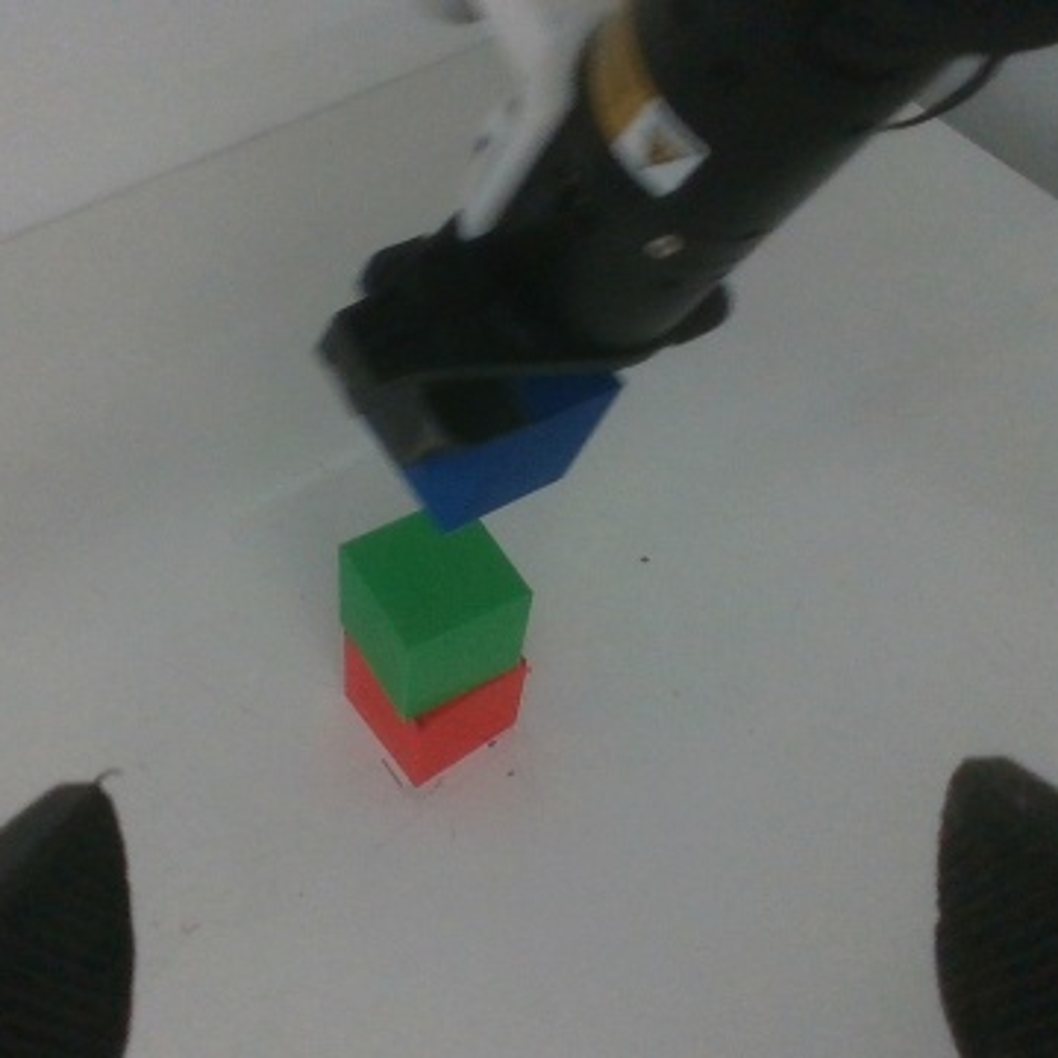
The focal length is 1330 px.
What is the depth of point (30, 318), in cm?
67.5
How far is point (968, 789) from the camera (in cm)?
11.1
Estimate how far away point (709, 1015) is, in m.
0.488
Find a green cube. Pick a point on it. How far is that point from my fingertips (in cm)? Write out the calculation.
Where the fingertips would meet: at (531, 876), depth ≈ 11.9 cm
Green cube: at (433, 589), depth ≈ 46.2 cm
Ahead = object depth − fingertip depth = 46.2 − 11.9 = 34.3 cm
Right of the fingertips ≈ -2.2 cm
Down from the fingertips ≈ -1.0 cm
Distance = √(ahead² + right² + down²) = √(34.3² + (-2.2)² + (-1.0)²) = 34.4 cm
